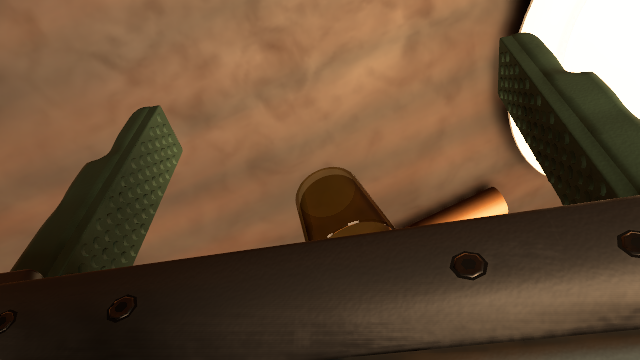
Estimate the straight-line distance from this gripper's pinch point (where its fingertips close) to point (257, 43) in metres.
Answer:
0.131

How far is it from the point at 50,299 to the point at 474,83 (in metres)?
0.305

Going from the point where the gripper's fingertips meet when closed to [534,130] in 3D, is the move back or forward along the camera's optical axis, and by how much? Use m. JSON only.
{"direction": "back", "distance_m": 0.035}

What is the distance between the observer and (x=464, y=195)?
38.1cm

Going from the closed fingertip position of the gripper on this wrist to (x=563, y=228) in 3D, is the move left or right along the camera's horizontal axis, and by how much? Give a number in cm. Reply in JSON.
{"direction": "right", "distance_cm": 3.1}

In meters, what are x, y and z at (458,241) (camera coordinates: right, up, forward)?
(0.019, -0.009, 0.063)

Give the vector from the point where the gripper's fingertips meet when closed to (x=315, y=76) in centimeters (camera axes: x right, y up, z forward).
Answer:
(-0.5, 3.9, 13.4)

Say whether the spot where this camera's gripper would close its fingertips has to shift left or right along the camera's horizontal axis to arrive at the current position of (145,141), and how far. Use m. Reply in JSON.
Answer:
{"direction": "left", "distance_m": 0.056}

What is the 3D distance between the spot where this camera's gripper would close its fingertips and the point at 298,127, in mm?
152

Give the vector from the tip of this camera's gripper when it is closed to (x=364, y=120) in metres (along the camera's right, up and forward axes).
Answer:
(0.029, 0.014, 0.162)

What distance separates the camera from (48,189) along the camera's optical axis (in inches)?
10.96

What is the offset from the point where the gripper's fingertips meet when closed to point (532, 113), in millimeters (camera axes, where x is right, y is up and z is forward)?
(53, -10, -34)

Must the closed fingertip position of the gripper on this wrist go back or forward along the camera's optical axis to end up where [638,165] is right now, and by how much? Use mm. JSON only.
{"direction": "back", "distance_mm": 68}

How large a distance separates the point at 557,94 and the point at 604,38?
27.5 cm

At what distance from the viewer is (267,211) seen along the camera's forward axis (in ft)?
1.095

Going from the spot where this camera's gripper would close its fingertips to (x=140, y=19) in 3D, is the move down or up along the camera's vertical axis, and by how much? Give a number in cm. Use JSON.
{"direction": "up", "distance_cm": 5.9}

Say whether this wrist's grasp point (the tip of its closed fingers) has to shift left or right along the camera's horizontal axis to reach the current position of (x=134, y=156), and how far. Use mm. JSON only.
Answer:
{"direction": "left", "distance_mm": 57}

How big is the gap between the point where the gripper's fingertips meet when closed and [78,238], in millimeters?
85

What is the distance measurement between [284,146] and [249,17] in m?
0.088

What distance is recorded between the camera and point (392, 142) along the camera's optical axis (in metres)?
0.329
